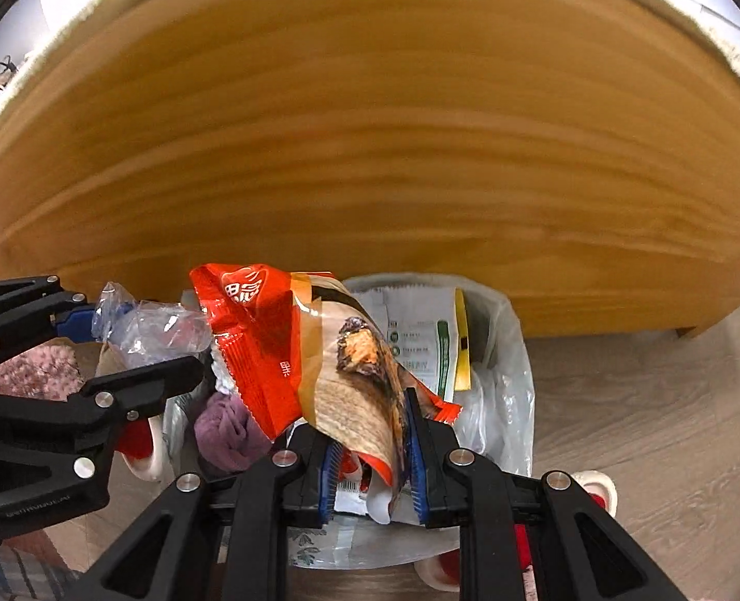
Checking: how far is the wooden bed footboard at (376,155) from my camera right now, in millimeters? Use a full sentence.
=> From the lens, the wooden bed footboard at (376,155) is about 140 mm away.
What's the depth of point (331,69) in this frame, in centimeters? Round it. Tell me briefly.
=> The distance between the lens and point (331,69) is 10 cm.
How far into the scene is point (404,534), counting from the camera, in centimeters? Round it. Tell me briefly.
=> The distance between the lens and point (404,534) is 18 cm.
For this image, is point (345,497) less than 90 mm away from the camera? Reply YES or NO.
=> NO
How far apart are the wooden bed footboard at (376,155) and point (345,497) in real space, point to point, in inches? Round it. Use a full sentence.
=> The segment joining the wooden bed footboard at (376,155) and point (345,497) has a length of 9 in.
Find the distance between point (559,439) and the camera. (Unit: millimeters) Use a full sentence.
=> From where the picture was taken, point (559,439) is about 346 mm away.
